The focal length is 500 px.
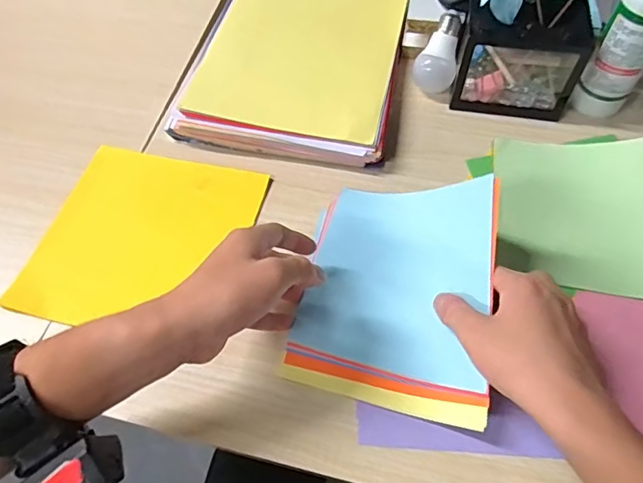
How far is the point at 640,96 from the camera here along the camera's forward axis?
0.562 m

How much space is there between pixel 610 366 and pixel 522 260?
11.2cm

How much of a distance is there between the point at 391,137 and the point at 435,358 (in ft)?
0.832

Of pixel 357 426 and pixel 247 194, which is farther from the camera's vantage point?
pixel 247 194

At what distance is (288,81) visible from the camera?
54.8 centimetres

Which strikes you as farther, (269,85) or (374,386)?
(269,85)

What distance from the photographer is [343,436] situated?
394mm

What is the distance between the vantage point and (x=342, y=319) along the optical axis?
44.0cm

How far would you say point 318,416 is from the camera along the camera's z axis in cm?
40.2

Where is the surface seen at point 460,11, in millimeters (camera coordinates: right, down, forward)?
(153, -252, 547)

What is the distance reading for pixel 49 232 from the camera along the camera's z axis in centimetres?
47.8

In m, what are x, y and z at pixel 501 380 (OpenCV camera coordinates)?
(0.115, 0.089, 0.328)

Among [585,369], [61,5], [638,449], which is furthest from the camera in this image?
[61,5]

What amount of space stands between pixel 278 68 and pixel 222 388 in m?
0.346

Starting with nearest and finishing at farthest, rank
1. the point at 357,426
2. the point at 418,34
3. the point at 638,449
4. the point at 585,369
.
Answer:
the point at 638,449 < the point at 585,369 < the point at 357,426 < the point at 418,34

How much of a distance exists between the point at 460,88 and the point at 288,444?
15.78 inches

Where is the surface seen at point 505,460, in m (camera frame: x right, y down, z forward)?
(0.137, 0.163, 0.386)

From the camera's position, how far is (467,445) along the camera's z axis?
0.389 m

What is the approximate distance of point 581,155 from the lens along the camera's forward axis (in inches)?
19.90

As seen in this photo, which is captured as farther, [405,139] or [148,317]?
[405,139]

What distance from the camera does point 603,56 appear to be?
1.653ft

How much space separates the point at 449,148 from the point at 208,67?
0.921 feet

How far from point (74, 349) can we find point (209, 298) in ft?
0.274
